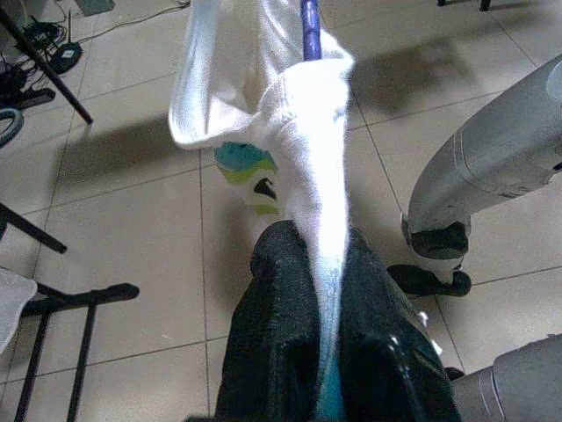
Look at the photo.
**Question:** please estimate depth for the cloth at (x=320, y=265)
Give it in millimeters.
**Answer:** 66 mm

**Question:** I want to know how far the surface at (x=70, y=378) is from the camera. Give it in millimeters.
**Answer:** 867 mm

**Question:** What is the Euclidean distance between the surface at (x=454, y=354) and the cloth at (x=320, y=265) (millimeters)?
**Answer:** 873 mm

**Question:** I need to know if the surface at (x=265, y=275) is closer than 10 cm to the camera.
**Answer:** Yes

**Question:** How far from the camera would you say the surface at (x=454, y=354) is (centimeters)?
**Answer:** 79.2 cm

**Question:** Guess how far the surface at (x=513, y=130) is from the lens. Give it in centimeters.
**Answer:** 33.7 cm

